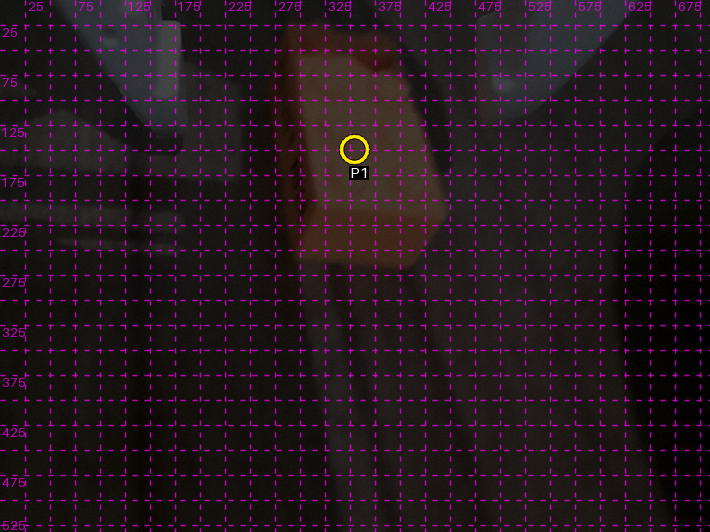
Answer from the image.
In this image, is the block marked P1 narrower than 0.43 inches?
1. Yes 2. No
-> 2.
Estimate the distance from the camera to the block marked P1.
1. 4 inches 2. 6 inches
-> 1.
